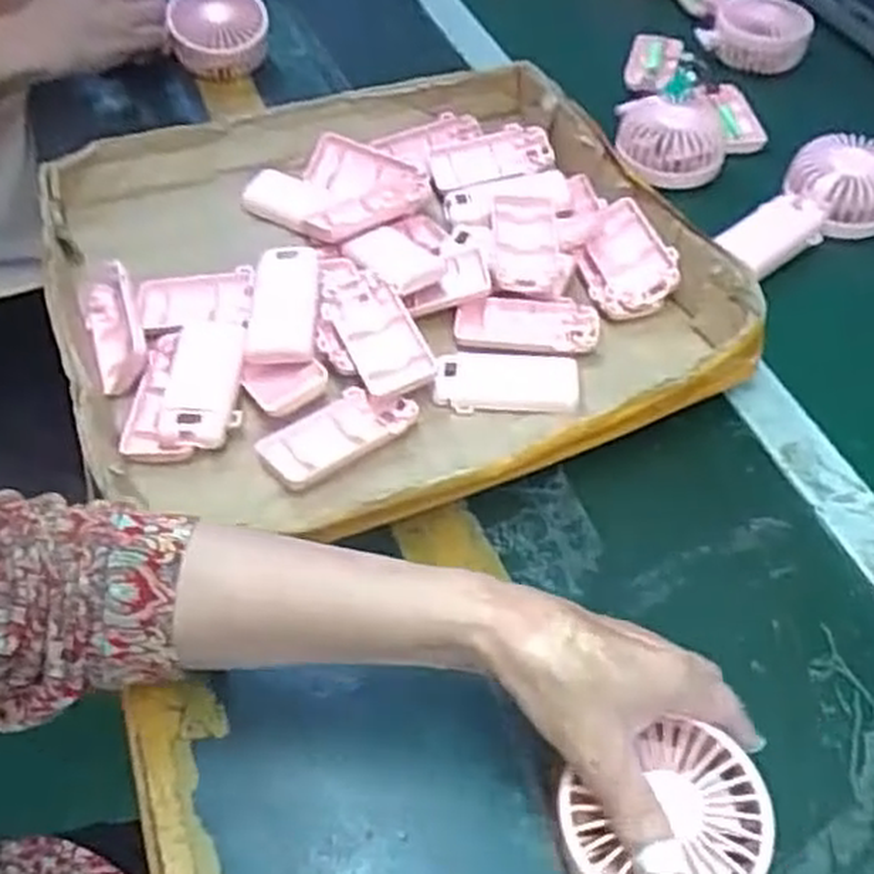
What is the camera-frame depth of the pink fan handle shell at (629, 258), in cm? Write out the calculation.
Edges: (599, 215), (667, 297)
Physical size across the line of sight ≈ 7.6 cm
Size in the image = √((667 − 599)² + (297 − 215)²) = 107 px
Focal length ≈ 900 px
Depth = focal length × physical size / size in the image = 900 × 7.6 / 107 = 63.9 cm
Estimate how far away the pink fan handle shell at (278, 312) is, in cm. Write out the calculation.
Edges: (287, 246), (278, 364)
Physical size across the line of sight ≈ 7.5 cm
Size in the image = √((287 − 278)² + (364 − 246)²) = 118 px
Depth = focal length × physical size / size in the image = 900 × 7.5 / 118 = 57.2 cm
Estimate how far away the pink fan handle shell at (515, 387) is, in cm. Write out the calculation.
Edges: (433, 384), (580, 384)
Physical size across the line of sight ≈ 9.3 cm
Size in the image = 580 − 433 = 147 px
Depth = focal length × physical size / size in the image = 900 × 9.3 / 147 = 56.9 cm
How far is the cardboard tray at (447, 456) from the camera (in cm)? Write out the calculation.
Edges: (72, 406), (753, 274)
Physical size across the line of sight ≈ 46.4 cm
Size in the image = √((753 − 72)² + (406 − 274)²) = 694 px
Depth = focal length × physical size / size in the image = 900 × 46.4 / 694 = 60.2 cm
